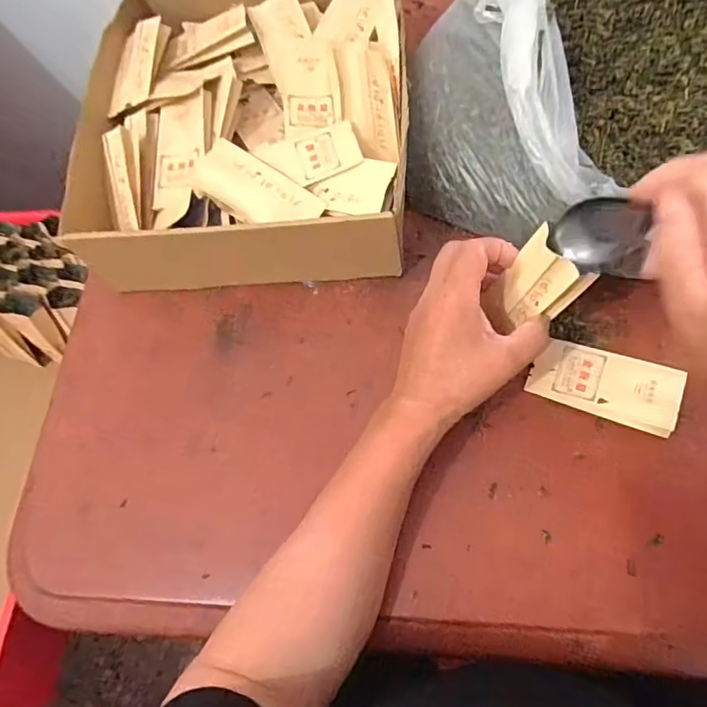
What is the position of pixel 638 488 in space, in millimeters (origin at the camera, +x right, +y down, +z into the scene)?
(209, 99, 372)

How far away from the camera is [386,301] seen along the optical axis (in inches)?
18.03

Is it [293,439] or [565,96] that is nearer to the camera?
[565,96]

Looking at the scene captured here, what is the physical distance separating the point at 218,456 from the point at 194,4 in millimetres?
466

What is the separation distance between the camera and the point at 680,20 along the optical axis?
16.51 inches

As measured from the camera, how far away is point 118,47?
0.549 metres

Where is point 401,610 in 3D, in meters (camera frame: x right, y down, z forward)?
(0.034, 0.180, 0.370)

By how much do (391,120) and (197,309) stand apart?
0.799 feet

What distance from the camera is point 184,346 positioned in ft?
1.554

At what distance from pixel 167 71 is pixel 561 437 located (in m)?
0.495

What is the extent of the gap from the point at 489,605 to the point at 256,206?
1.179 ft

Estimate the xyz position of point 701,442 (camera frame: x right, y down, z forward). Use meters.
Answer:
(0.252, 0.064, 0.365)

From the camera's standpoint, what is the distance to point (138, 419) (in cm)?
44.5

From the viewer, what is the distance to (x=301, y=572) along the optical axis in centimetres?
32.8

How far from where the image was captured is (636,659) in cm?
34.0

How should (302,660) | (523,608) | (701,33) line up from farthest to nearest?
(701,33)
(523,608)
(302,660)

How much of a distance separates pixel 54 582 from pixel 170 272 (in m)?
0.266

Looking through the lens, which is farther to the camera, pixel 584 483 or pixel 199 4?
pixel 199 4

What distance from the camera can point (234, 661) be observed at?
0.315m

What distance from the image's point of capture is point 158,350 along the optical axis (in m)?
0.472

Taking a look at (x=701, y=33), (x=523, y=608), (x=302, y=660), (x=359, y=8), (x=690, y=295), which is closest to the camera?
(x=690, y=295)

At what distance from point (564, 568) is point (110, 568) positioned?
337mm

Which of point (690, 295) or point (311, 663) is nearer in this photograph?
point (690, 295)
